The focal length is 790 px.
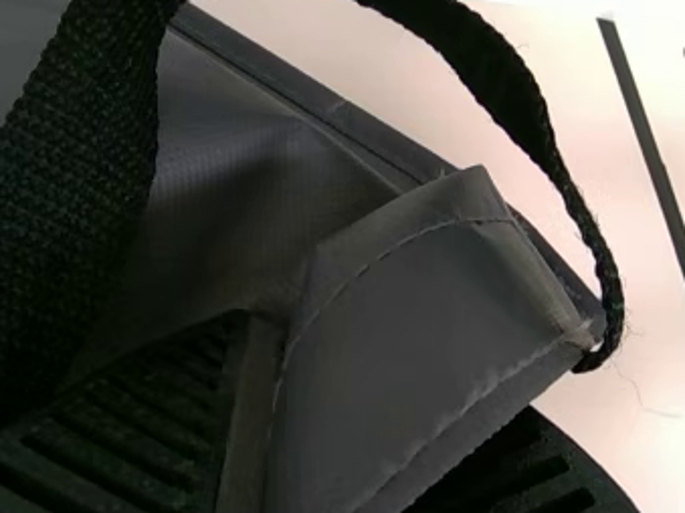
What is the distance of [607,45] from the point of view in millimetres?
554

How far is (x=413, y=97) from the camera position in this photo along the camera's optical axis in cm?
44.7

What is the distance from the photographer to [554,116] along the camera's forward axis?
0.501 meters

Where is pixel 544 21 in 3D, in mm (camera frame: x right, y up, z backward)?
(136, 158, -528)

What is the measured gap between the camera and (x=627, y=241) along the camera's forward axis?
0.493 meters

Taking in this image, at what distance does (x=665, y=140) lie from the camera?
549 mm

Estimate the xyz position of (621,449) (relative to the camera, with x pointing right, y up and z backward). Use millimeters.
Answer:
(155, -107, -434)

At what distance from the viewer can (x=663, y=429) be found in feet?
1.489

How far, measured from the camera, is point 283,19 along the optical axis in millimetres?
422

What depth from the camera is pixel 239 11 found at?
40.8cm

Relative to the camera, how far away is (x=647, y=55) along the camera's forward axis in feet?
1.883

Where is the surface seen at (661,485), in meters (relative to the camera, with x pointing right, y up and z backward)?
(0.180, -0.129, -0.439)
